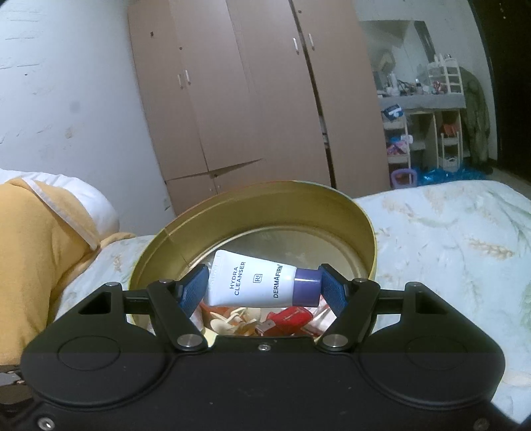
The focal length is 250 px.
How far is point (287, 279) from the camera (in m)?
0.122
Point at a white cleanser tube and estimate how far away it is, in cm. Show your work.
Pixel: (240, 280)
Endpoints: (209, 276), (319, 299)
Apparent size = sqrt((319 - 209)^2 + (299 - 276)^2) = 112 px
Actual size: about 5.8 cm
Depth = focal length * actual size / apparent size = 250 * 5.8 / 112 = 12.9 cm
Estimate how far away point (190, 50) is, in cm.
139.0
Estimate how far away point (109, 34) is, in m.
1.176
